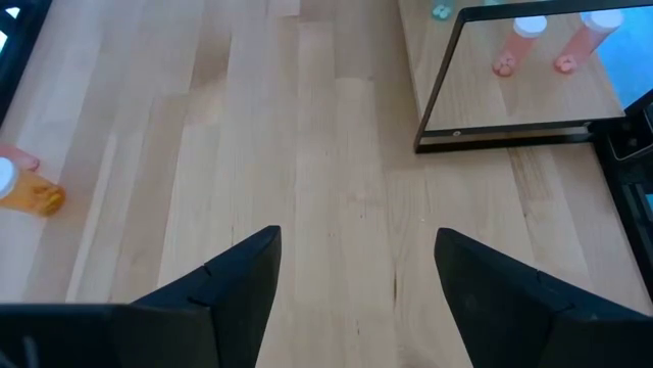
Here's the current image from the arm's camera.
Prompt: Splitting the photo into two halves along a vertical line through the gripper, is the orange bottle near (x=31, y=194) found in the left or right part?
Response: Left

Prompt: If the smaller pinkish bottle near (x=529, y=26) were moved to the other side of the orange bottle near (x=31, y=194), which way would it travel in the picture, right or left?
Response: Left

Prompt: Plotting raw top-origin pixel (x, y) centers on a standard y-up chart, which point sits nearer the chart's top, the orange bottle near (x=31, y=194) or the cap near (x=604, y=20)?
Response: The orange bottle

